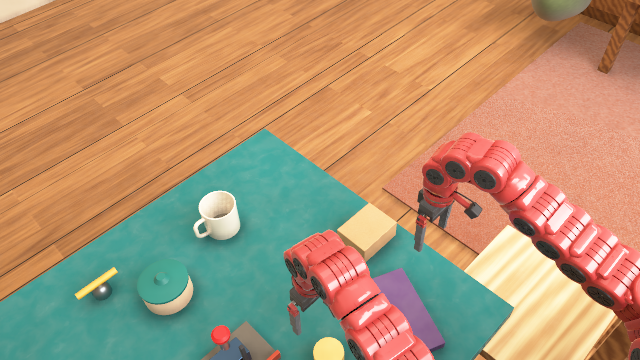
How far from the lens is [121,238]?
146.8 cm

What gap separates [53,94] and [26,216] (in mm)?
969

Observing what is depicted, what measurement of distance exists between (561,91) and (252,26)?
2037 mm

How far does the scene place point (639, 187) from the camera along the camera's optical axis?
8.214 ft

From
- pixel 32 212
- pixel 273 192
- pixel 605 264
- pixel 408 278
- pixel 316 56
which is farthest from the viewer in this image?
pixel 316 56

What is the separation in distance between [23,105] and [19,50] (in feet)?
2.087

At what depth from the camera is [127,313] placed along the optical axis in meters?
1.312

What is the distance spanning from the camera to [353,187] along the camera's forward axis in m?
2.599

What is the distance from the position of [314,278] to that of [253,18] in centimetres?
318.0

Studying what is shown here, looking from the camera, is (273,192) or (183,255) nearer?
(183,255)

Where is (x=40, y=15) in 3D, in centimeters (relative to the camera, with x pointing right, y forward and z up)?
(-205.6, 382.5, 121.0)

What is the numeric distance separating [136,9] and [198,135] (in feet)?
5.007

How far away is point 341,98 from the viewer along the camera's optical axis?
3.060 meters

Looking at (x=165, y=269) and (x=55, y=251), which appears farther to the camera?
(x=55, y=251)

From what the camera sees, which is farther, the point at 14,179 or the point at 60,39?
the point at 60,39

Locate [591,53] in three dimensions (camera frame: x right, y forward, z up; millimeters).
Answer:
(1683, 3223, 784)

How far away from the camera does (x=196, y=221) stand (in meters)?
1.498

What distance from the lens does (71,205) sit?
2595 mm

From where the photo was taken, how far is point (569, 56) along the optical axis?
3.212 m

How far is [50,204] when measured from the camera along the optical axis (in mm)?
2605

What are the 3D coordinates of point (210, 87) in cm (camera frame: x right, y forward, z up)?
(-66.9, 317.9, 56.6)

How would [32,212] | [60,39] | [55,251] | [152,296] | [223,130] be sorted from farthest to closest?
1. [60,39]
2. [223,130]
3. [32,212]
4. [55,251]
5. [152,296]

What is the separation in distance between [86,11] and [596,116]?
3.501 metres
